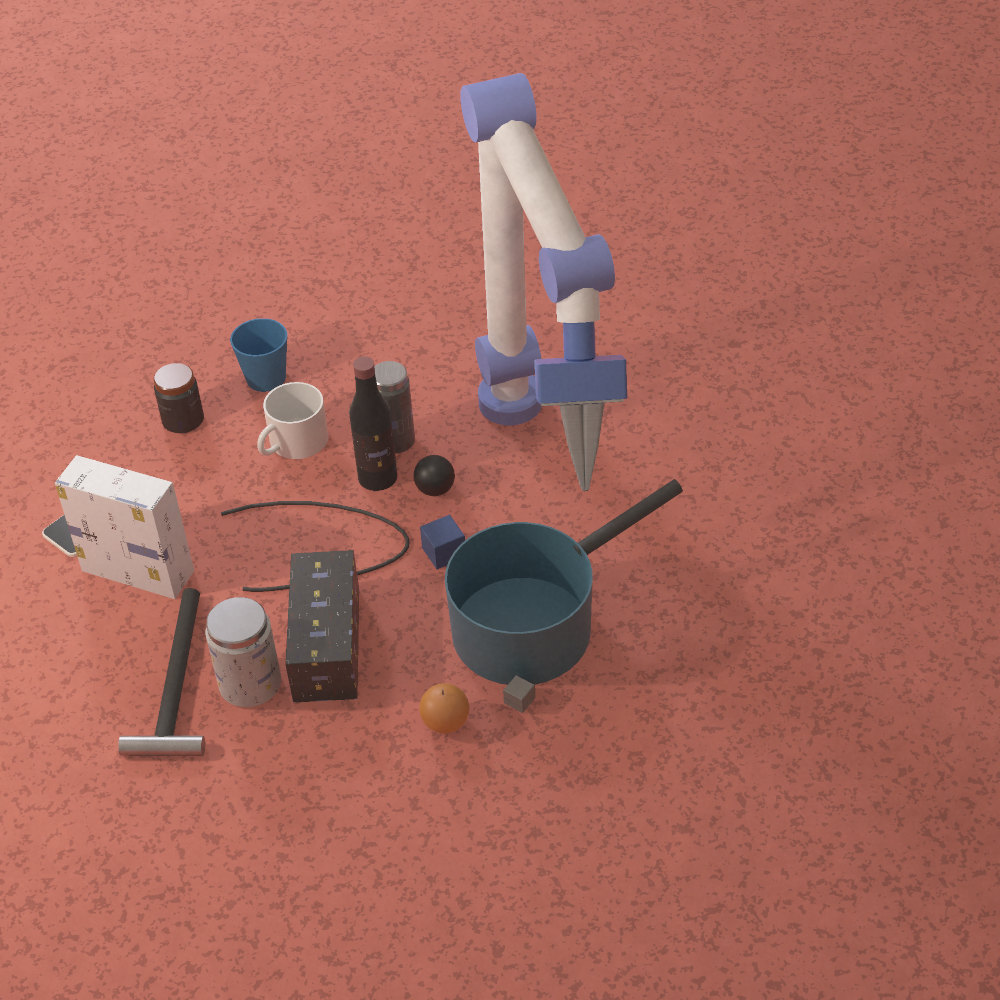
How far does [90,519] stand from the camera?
2.543 m

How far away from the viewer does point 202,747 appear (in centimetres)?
240.5

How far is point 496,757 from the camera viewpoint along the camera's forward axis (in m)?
2.394

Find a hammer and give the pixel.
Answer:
(171,695)

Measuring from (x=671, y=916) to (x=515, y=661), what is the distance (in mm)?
407

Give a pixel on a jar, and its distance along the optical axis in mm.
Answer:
[397,402], 2708 mm

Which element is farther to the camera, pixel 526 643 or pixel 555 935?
pixel 526 643

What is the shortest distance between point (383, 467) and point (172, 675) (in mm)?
457

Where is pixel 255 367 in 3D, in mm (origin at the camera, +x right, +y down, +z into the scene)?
(-382, -207, 2848)

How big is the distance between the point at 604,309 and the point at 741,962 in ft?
3.951

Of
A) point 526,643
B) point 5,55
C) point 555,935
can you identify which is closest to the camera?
point 555,935

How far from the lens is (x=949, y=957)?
2169 millimetres

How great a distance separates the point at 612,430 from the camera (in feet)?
9.210

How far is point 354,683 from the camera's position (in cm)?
244.3

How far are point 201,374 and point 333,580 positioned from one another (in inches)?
23.08

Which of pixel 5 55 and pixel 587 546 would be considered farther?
pixel 5 55

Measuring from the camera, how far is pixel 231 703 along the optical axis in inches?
96.96

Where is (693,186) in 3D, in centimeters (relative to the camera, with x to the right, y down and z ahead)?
(34.2, -55.5, 322.3)

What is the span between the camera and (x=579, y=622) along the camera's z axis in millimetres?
2436
